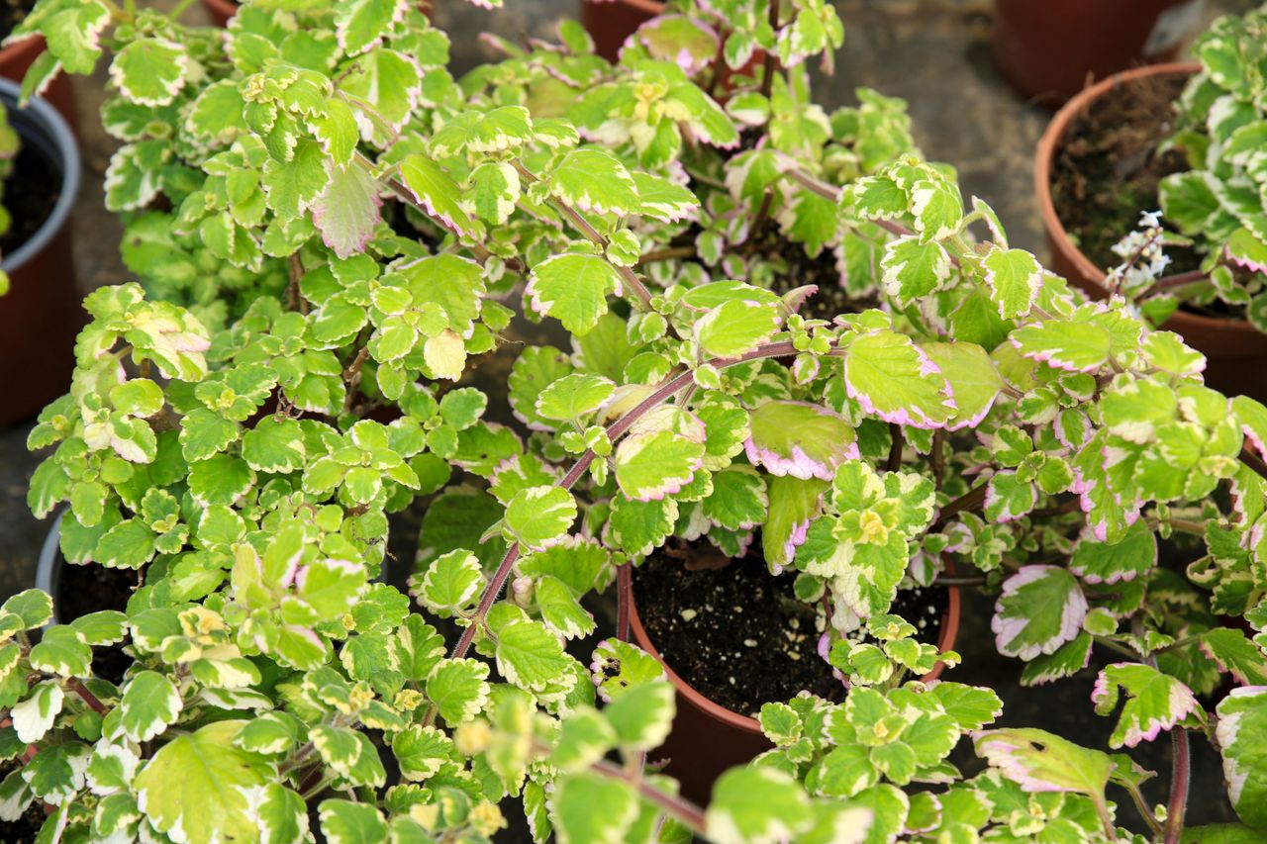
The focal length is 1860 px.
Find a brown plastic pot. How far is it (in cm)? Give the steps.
Pixel: (727, 727)
Opposite edges: (650, 755), (957, 634)
Size in pixels = √((957 − 650)² + (755 − 634)²) = 330 px
Real size ≈ 12.7 cm
Distance = focal length × real size / size in pixels = 1860 × 12.7 / 330 = 71.6 cm
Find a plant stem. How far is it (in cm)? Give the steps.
Pixel: (593, 238)
Opposite edges: (516, 158), (675, 332)
Size in pixels = √((675 − 516)² + (332 − 158)²) = 236 px
Real size ≈ 8.3 cm
Distance = focal length × real size / size in pixels = 1860 × 8.3 / 236 = 65.4 cm
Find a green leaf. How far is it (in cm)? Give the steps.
Pixel: (1045, 762)
Opposite edges: (973, 743), (1108, 779)
Size in pixels = √((1108 − 973)² + (779 − 743)²) = 140 px
Real size ≈ 4.6 cm
Distance = focal length × real size / size in pixels = 1860 × 4.6 / 140 = 61.1 cm
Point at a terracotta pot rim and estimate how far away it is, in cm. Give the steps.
Pixel: (744, 720)
Opposite edges: (668, 675), (957, 634)
Size in pixels = √((957 − 668)² + (675 − 634)²) = 292 px
Real size ≈ 11.0 cm
Distance = focal length × real size / size in pixels = 1860 × 11.0 / 292 = 70.1 cm
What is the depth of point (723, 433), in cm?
64.9
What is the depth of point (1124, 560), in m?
0.69
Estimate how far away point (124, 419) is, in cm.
64.0
